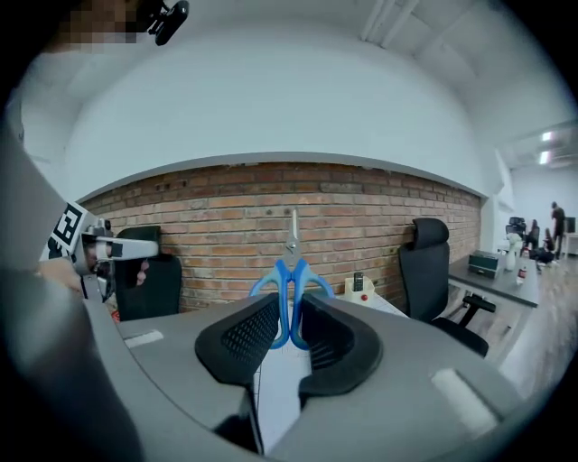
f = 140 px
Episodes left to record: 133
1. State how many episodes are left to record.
There are 133 episodes left to record.
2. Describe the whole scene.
A wide, fisheye view shows an indoor room with desks and dark chairs near a wall. A gripper in the foreground holds an item over a grey surface, and another gripper-like device with a black-and-white marker is on the left. A few people are visible in the background on the right.
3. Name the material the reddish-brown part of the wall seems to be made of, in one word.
Brick
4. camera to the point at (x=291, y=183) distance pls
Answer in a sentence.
Along the camera's viewing axis, the point at (x=291, y=183) is 62.8 cm out.
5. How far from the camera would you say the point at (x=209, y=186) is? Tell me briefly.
The scene depth at the point at (x=209, y=186) is 59.9 cm.
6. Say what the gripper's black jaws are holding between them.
A pair of scissors with blue handles is between the black jaws.
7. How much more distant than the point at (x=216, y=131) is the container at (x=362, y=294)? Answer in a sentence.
The difference in camera distance, the container at (x=362, y=294) minus the point at (x=216, y=131), is 8.0 cm.
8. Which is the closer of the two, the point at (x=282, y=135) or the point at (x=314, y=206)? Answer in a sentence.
The point at (x=282, y=135) and the point at (x=314, y=206) differ in depth, and the closer of them is the point at (x=282, y=135).
